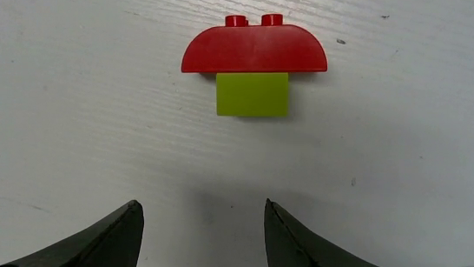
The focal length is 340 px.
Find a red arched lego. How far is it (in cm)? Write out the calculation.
Pixel: (273, 46)
Edges: (190, 44), (318, 42)
Size in pixels = √((318 - 190)² + (44 - 42)²) = 128 px
Physical size ≈ 5.4 cm
Distance from the camera = focal length · physical size / size in pixels = 340 · 5.4 / 128 = 14.3 cm
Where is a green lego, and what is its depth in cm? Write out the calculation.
Pixel: (245, 94)
Edges: (216, 94), (287, 94)
Size in pixels = 287 - 216 = 71 px
Physical size ≈ 3.1 cm
Distance from the camera = focal length · physical size / size in pixels = 340 · 3.1 / 71 = 14.8 cm
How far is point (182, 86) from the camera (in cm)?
18.5
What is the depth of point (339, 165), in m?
0.185
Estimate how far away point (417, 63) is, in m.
0.163
